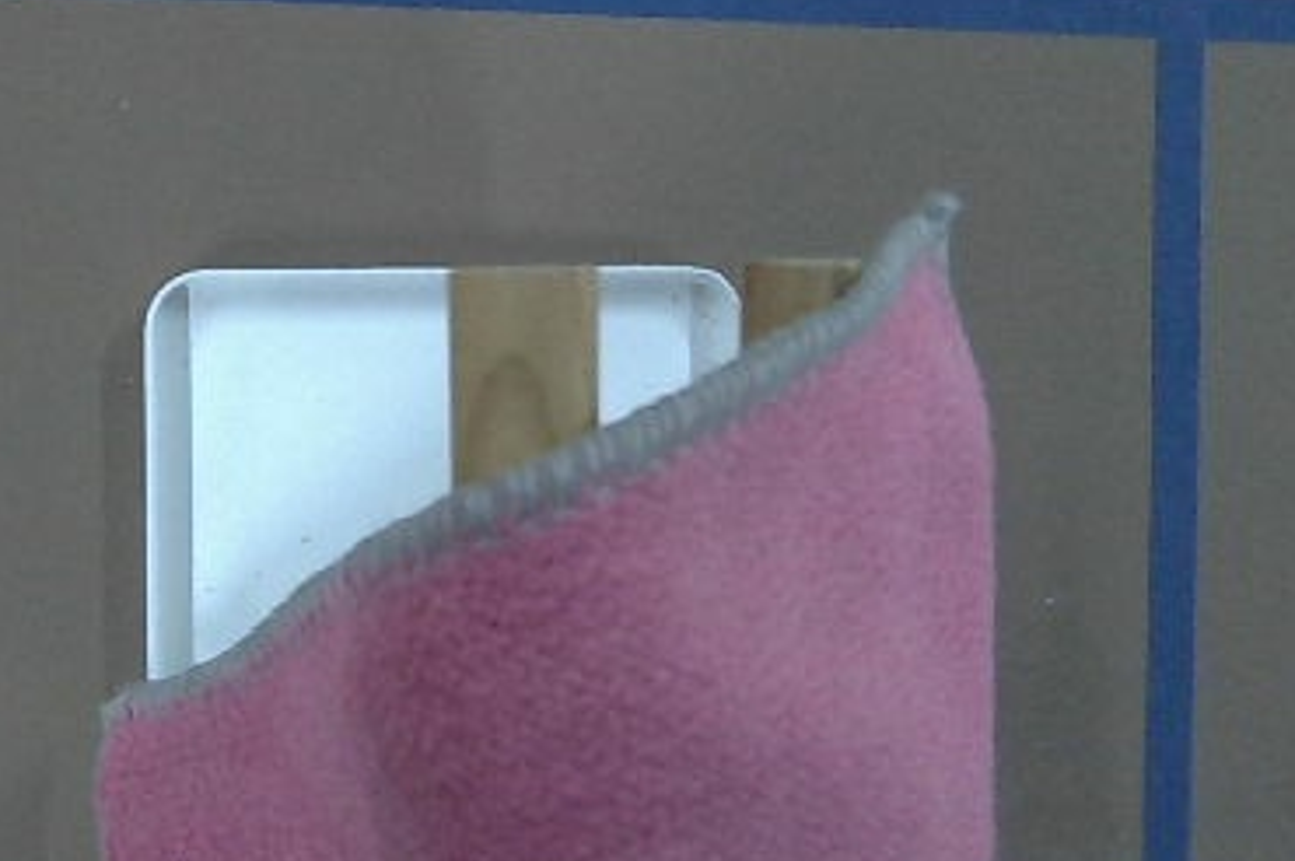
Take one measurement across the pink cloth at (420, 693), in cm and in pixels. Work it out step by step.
Real size ~ 10.3 cm
Opposite edges: (111, 711), (989, 662)
Size in pixels = sqrt((989 - 111)**2 + (711 - 662)**2) = 879 px
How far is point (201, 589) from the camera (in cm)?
28.4
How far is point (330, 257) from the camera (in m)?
0.29
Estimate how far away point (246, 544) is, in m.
0.28
